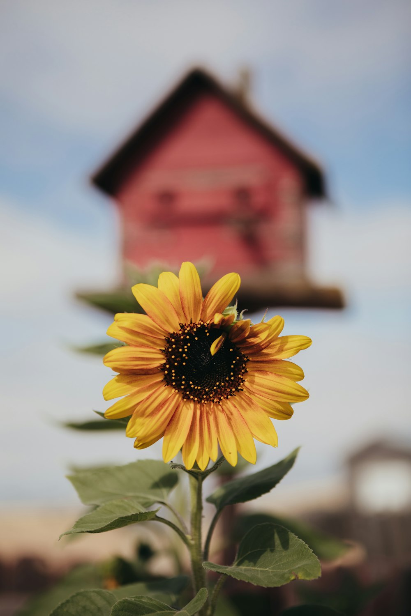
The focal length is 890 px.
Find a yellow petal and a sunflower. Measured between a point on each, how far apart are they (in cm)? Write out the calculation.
Yellow petal: at (192, 440), depth ~ 61.3 cm
Sunflower: at (201, 371), depth ~ 63.9 cm
Difference across the image ~ 4.7 cm
Depth difference = 63.9 - 61.3 = 2.6 cm
Total distance = sqrt(difference across the image**2 + depth difference**2) = sqrt(4.7**2 + 2.6**2) = 5.4 cm
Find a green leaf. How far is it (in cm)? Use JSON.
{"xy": [270, 559], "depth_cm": 61.4}
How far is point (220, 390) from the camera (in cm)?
63.2
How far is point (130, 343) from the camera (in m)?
0.613
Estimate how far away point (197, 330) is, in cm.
62.5
